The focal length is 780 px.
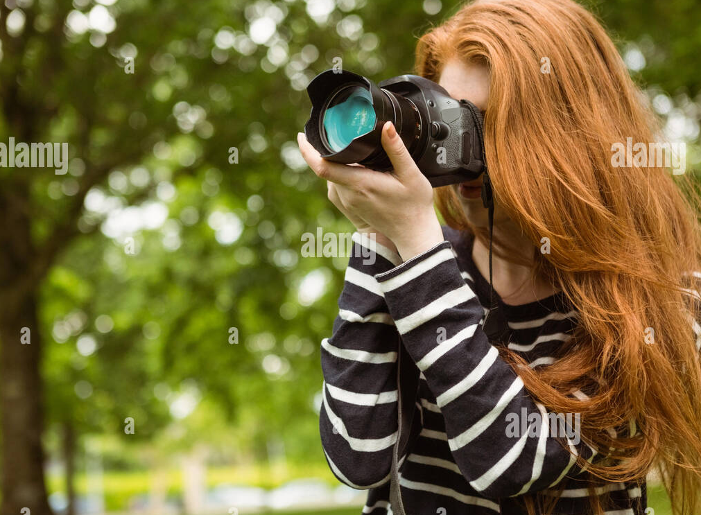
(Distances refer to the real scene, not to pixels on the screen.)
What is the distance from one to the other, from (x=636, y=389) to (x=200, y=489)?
3846 cm

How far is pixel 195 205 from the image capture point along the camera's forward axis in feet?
31.9

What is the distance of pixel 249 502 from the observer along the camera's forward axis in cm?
2895

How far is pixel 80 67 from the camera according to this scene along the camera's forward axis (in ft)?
21.5

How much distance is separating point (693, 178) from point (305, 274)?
21.9 feet

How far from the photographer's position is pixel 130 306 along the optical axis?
11085 mm

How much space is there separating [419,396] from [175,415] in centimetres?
1585

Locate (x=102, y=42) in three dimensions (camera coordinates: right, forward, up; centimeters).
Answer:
(-206, 649, 179)

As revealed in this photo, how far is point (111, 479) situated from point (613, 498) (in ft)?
123

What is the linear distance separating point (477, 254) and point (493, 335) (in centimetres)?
24

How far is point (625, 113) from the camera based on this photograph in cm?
161

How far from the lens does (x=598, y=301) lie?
57.2 inches

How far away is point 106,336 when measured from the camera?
11.2m

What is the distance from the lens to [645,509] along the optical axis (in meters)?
1.54

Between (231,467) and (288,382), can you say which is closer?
(288,382)

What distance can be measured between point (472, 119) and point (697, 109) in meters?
6.42

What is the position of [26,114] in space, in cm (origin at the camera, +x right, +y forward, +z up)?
(-325, 778, 143)

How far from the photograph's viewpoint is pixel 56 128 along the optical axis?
9632mm

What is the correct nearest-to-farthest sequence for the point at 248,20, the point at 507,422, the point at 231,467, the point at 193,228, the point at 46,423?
the point at 507,422 → the point at 248,20 → the point at 193,228 → the point at 46,423 → the point at 231,467

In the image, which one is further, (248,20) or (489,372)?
(248,20)

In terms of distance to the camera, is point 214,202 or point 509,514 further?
point 214,202

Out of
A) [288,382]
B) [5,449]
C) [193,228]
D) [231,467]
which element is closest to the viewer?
[5,449]

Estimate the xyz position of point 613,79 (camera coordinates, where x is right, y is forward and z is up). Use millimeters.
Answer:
(543, 1626, 368)
